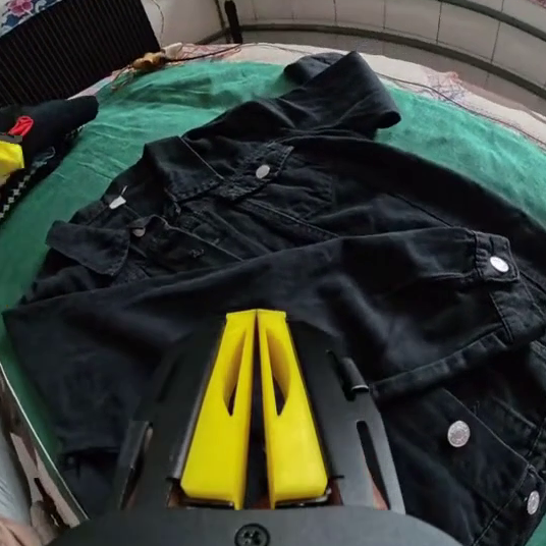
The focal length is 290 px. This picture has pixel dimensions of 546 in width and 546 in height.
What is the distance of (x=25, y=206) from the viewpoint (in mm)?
532

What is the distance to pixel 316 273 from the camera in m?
0.293

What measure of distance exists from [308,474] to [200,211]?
0.365 m

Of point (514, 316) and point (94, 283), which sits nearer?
point (514, 316)

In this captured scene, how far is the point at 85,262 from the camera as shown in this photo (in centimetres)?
34.8

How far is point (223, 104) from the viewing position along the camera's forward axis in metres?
0.573

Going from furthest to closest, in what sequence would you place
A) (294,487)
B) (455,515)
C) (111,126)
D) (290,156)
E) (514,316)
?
(111,126), (290,156), (514,316), (455,515), (294,487)

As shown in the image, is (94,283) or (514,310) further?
(94,283)

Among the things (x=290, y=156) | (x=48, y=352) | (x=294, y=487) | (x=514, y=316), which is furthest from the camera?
(x=290, y=156)

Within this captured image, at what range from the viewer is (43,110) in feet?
1.683

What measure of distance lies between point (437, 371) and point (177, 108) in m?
0.730

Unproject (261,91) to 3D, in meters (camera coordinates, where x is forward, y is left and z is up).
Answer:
(0.550, 0.021, 0.386)

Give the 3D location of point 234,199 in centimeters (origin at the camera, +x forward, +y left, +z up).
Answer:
(37.5, 5.0, 9.9)

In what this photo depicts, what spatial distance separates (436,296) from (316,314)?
0.117 m

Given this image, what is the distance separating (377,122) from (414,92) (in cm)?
27.4

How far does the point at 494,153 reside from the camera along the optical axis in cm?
36.8

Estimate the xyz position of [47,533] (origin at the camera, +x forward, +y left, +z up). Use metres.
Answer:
(0.274, 0.424, -0.462)

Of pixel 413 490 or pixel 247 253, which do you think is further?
pixel 247 253

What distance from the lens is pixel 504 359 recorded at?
0.206 metres

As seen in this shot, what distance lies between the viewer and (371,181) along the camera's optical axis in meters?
0.342

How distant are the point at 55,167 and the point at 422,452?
0.915m

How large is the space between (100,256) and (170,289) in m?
0.140

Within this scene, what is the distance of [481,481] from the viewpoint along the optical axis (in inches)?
6.34
